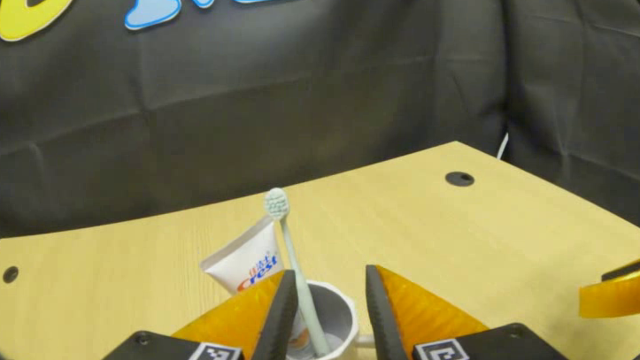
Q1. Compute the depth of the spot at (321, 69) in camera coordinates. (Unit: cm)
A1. 55.8 cm

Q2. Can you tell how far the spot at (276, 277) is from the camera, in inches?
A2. 5.5 in

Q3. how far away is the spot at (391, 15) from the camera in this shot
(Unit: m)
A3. 0.548 m

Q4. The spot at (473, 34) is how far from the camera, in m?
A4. 0.599 m

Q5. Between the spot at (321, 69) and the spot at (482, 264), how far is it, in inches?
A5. 20.0 in

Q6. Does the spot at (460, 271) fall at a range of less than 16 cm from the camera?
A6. no

